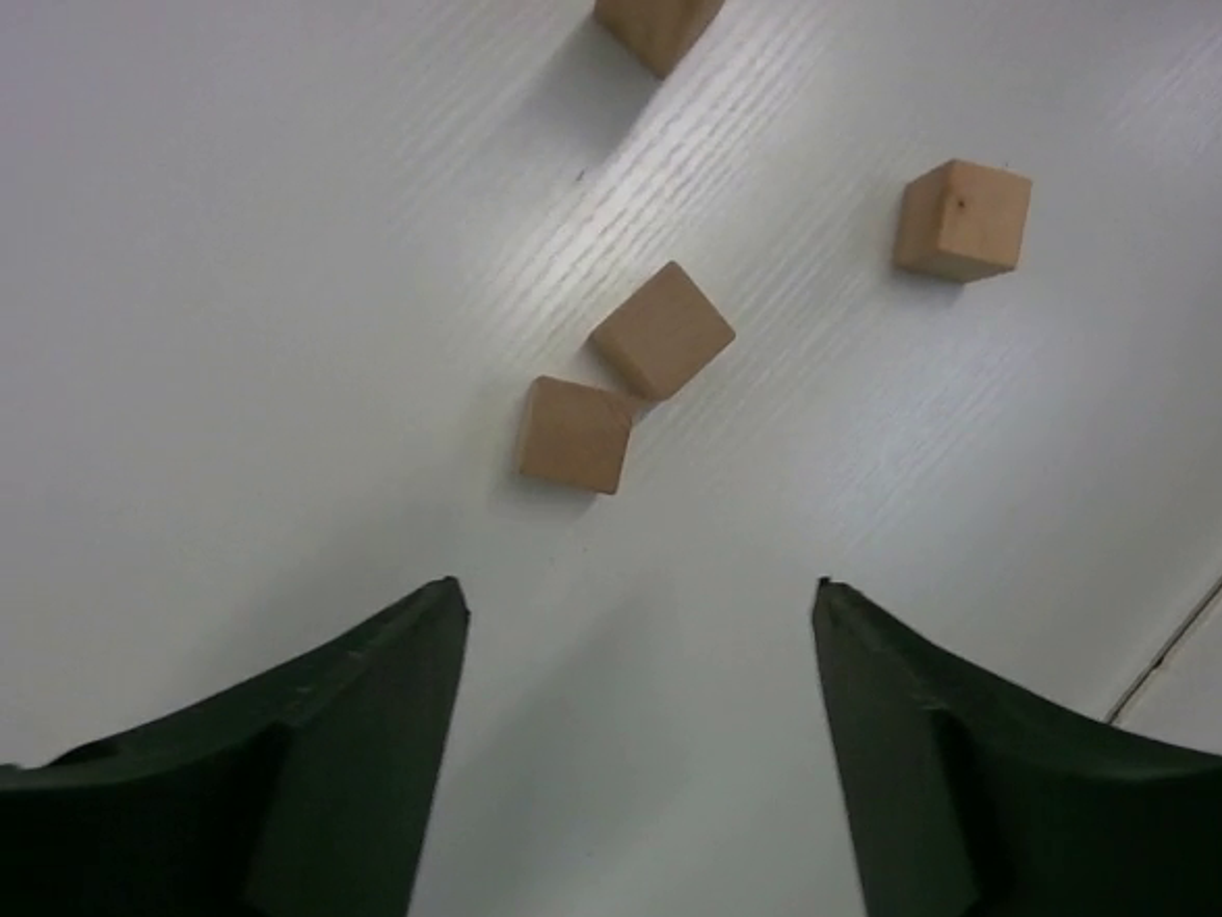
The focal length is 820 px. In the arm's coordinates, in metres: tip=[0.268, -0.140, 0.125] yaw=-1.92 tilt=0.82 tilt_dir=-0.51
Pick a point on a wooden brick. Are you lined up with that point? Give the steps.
Wooden brick: pixel (574, 425)
Spot straight below the gripper: (588, 533)
Gap right in the picture: about -0.005 m
Gap up in the picture: about 0.035 m
Picture right, in the arm's axes = (cos(yaw), sin(yaw)) = (cos(-1.92), sin(-1.92)) = (-0.342, -0.940)
Picture up, in the arm's axes = (-sin(yaw), cos(yaw)) = (0.940, -0.342)
Move = gap right * picture right + gap up * picture up = -0.005 * (-0.342, -0.940) + 0.035 * (0.940, -0.342) = (0.035, -0.007) m
New position = tip + move = (0.268, -0.140) + (0.035, -0.007) = (0.303, -0.147) m
Length of the move = sqrt(0.035^2 + (-0.007)^2) = 0.036 m
Lined up (within 0.02 m)? 0.036 >= 0.02, so no
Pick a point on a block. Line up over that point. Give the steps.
Block: pixel (963, 213)
Spot straight below the gripper: (588, 533)
Gap right in the picture: about 0.118 m
Gap up in the picture: about 0.100 m
Picture right, in the arm's axes = (cos(yaw), sin(yaw)) = (cos(-1.92), sin(-1.92)) = (-0.342, -0.940)
Picture up, in the arm's axes = (-sin(yaw), cos(yaw)) = (0.940, -0.342)
Move = gap right * picture right + gap up * picture up = 0.118 * (-0.342, -0.940) + 0.100 * (0.940, -0.342) = (0.054, -0.145) m
New position = tip + move = (0.268, -0.140) + (0.054, -0.145) = (0.322, -0.285) m
Length of the move = sqrt(0.054^2 + (-0.145)^2) = 0.155 m
Lined up before the move (within 0.02 m)? 0.155 >= 0.02, so no
